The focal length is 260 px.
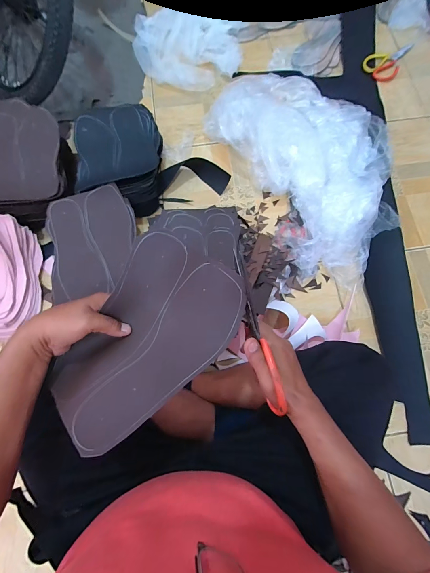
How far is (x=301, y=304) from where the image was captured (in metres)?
0.63

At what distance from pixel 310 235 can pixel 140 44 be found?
804mm

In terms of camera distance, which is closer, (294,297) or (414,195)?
(294,297)

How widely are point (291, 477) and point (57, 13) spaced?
103.4 cm

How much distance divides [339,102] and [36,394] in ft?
3.16

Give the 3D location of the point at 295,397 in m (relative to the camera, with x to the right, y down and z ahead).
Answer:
(0.101, 0.140, 0.331)

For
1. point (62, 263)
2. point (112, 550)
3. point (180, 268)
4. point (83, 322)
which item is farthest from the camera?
point (62, 263)

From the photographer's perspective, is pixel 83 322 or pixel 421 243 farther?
pixel 421 243

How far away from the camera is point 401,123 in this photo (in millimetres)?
762

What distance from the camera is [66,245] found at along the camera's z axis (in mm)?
573

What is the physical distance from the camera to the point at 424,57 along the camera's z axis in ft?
2.76

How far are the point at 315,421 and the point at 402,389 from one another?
37.4 cm

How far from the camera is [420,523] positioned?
19.75 inches

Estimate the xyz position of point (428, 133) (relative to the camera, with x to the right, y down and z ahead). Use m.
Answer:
(0.619, -0.441, 0.763)

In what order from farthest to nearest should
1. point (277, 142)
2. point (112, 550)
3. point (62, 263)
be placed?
point (277, 142) > point (62, 263) > point (112, 550)

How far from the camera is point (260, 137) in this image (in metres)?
0.65

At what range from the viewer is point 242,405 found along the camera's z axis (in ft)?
1.56

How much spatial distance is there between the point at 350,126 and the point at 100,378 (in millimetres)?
785

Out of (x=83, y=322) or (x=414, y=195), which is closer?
(x=83, y=322)

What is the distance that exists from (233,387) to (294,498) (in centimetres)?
18.5

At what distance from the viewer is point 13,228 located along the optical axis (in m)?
0.60

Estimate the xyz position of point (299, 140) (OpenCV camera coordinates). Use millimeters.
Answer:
(200, -344, 622)

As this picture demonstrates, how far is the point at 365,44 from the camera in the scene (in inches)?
33.50
